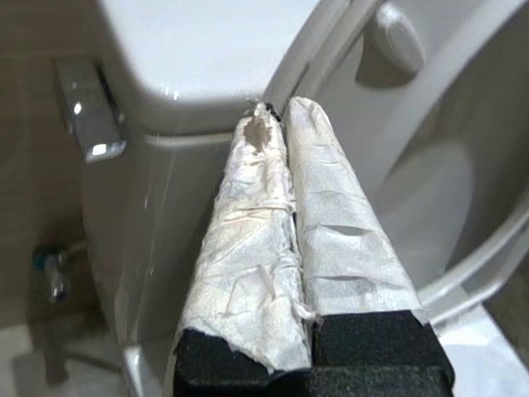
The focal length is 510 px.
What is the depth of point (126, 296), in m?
0.388
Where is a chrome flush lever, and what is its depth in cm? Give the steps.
Position in the image: (90, 112)
Opposite edges: (66, 116), (108, 99)
Size in the image = sqrt((108 - 66)^2 + (116 - 99)^2) = 45 px
True size: about 2.6 cm
Distance from the camera = focal length * true size / size in the image = 510 * 2.6 / 45 = 29.5 cm
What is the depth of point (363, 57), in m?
0.227
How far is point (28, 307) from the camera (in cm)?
86.3
